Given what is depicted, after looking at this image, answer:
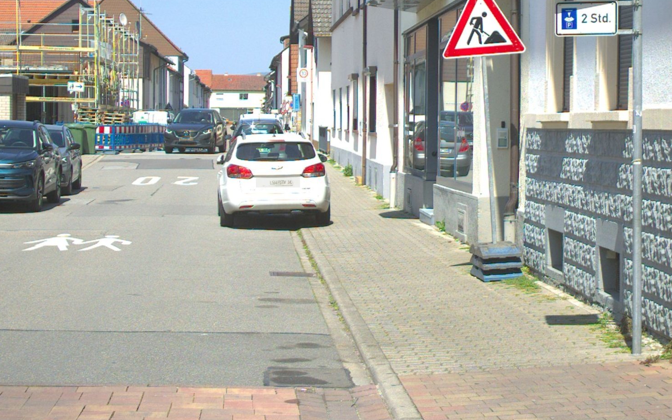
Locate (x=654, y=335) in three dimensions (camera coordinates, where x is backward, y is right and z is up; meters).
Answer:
(-10.69, 2.19, -0.86)

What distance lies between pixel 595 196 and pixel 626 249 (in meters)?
1.16

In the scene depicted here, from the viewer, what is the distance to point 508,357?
420 inches

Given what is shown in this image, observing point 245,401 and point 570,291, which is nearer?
point 245,401

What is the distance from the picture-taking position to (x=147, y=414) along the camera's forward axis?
8.88m

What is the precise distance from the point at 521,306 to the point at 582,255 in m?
0.73

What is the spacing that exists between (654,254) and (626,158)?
1.54 metres

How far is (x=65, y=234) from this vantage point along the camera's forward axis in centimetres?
2317

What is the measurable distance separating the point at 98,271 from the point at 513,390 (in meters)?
8.47

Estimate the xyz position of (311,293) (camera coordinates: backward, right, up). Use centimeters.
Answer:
(-1542, -24, -82)

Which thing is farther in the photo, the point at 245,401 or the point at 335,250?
the point at 335,250

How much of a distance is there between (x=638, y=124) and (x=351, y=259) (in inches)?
314

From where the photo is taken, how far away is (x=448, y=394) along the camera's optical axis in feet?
30.8

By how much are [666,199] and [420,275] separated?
239 inches

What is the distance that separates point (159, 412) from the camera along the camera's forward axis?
347 inches

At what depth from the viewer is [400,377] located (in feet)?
33.4

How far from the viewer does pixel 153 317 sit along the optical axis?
523 inches

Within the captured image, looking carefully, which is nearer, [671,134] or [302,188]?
[671,134]

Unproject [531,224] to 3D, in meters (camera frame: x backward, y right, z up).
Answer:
(-16.12, 2.02, -0.15)

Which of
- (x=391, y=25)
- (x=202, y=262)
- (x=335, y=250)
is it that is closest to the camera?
(x=202, y=262)

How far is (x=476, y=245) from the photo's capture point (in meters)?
20.1

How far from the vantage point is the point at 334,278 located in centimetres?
1683

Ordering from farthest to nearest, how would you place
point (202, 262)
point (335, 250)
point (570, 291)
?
point (335, 250)
point (202, 262)
point (570, 291)
